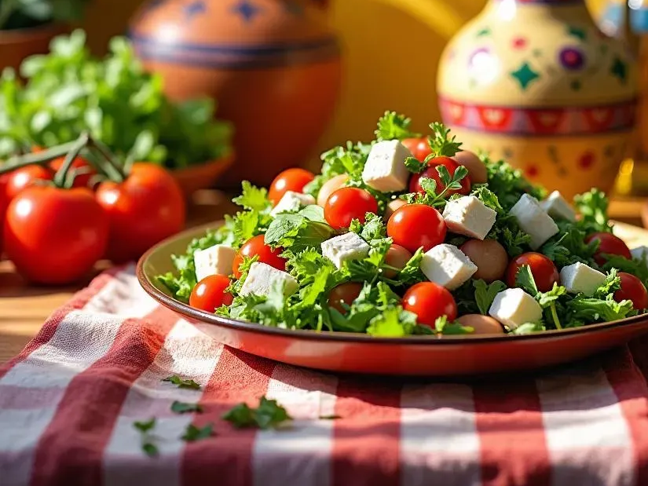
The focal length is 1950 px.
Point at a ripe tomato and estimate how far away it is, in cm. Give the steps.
Pixel: (56, 233)
Endpoints: (5, 235), (108, 231)
Apparent size = √((108 − 5)² + (235 − 231)²) = 103 px
Actual size ≈ 6.1 cm
Depth = focal length × actual size / apparent size = 1950 × 6.1 / 103 = 115.5 cm
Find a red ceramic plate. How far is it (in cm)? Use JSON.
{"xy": [430, 349], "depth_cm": 94.4}
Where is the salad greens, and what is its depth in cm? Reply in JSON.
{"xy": [395, 277], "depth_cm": 98.0}
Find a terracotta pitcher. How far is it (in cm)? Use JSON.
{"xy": [542, 53], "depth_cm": 125.7}
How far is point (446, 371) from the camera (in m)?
0.968
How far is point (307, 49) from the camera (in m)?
1.377
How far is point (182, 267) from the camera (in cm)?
106.5
